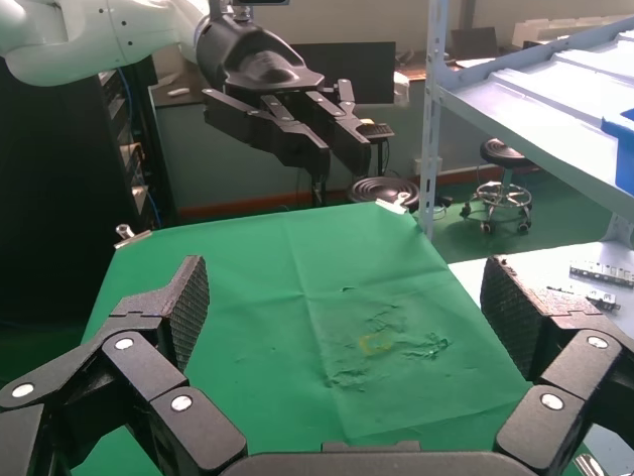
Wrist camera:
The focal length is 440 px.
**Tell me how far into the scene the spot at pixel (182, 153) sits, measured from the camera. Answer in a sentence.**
In this image, the depth of the spot at pixel (182, 153) is roughly 2583 millimetres.

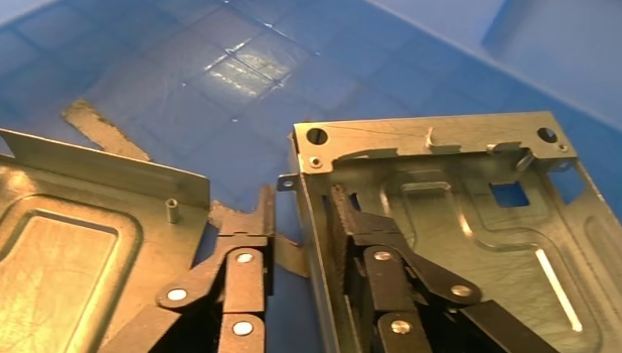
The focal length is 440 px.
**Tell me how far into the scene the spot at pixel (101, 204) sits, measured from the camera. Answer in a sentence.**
In this image, the depth of the spot at pixel (101, 204) is roughly 213 millimetres.

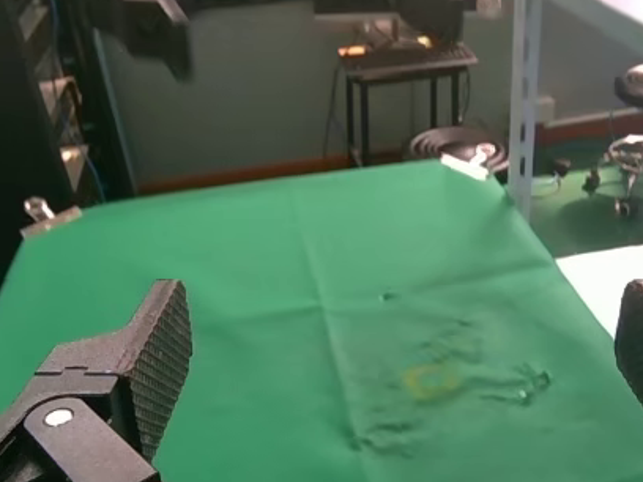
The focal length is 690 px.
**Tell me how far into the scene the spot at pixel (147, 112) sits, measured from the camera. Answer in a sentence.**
In this image, the depth of the spot at pixel (147, 112) is roughly 2648 millimetres.

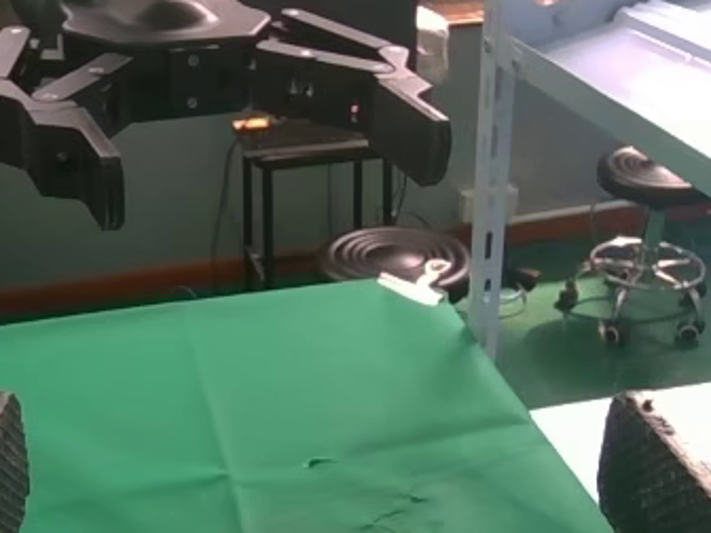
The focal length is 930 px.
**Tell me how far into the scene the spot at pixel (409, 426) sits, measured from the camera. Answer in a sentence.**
In this image, the depth of the spot at pixel (409, 426) is roughly 757 millimetres.

